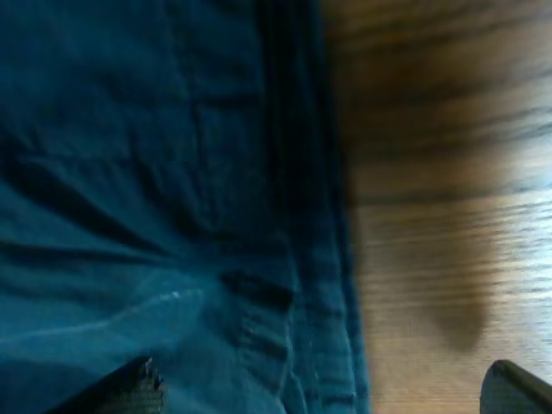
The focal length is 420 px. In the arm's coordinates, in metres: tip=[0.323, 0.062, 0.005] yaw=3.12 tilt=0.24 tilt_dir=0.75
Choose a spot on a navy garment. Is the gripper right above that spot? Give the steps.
Navy garment: at (132, 226)
Going straight down, the gripper lands at: (331, 332)
Error right in the image ~ -0.048 m
Error up in the image ~ 0.027 m
Image right, in the arm's axes = (cos(yaw), sin(yaw)) = (cos(3.12), sin(3.12)) = (-1.000, 0.022)
Image up, in the arm's axes = (-sin(yaw), cos(yaw)) = (-0.022, -1.000)
Move = error right * image right + error up * image up = -0.048 * (-1.000, 0.022) + 0.027 * (-0.022, -1.000) = (0.047, -0.028) m
New position = tip + move = (0.323, 0.062) + (0.047, -0.028) = (0.370, 0.034) m
Distance to move = sqrt(0.047**2 + (-0.028)**2) = 0.055 m
Lined up (within 0.02 m)? 0.055 >= 0.02, so no
